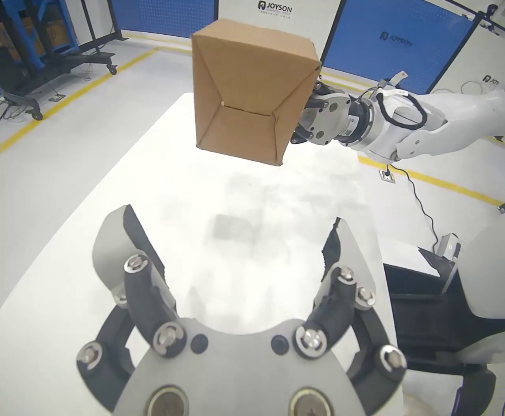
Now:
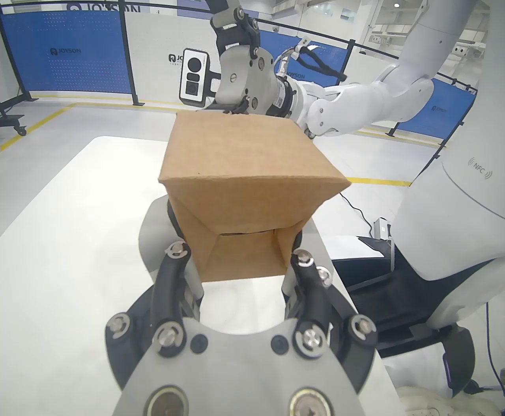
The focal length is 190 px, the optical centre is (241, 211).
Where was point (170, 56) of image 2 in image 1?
[260, 2]
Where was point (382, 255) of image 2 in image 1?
[438, 274]
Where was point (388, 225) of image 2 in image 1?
[457, 244]
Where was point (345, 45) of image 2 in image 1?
[472, 16]
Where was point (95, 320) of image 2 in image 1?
[177, 254]
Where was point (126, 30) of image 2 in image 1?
out of view
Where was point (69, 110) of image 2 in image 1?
[154, 54]
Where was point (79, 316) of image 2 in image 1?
[166, 248]
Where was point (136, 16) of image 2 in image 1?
out of view
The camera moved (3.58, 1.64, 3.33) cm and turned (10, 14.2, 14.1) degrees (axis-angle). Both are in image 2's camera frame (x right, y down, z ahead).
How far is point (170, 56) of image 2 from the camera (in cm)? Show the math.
In image 1: (260, 2)
Lens distortion: too large to triangulate
Depth by eye ≈ 230.3 cm
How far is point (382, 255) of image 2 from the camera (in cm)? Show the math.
In image 1: (438, 274)
Lens distortion: too large to triangulate
Depth by eye ≈ 71.1 cm
